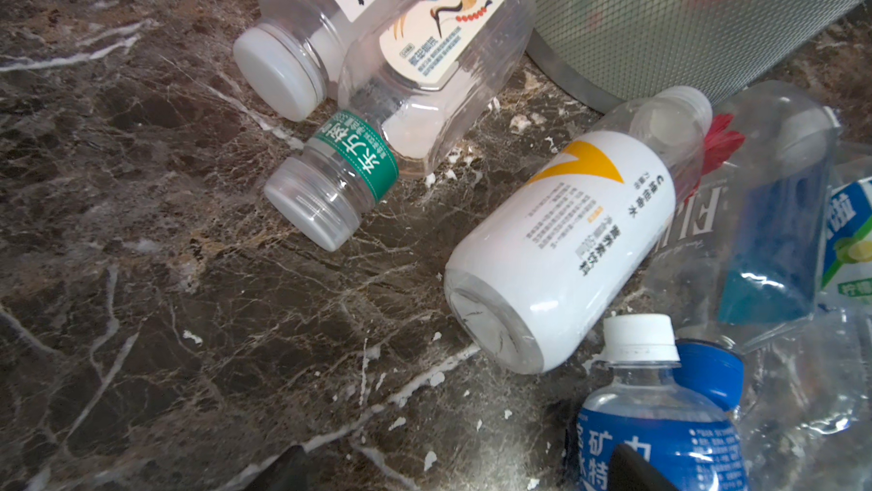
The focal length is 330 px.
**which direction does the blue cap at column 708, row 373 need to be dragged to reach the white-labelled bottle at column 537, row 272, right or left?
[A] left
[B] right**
[A]

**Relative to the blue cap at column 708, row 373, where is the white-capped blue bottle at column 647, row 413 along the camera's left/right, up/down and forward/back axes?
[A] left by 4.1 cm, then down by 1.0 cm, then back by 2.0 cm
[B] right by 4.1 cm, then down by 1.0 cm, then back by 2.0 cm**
[A]

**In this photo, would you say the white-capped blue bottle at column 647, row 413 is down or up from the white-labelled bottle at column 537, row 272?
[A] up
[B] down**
[B]

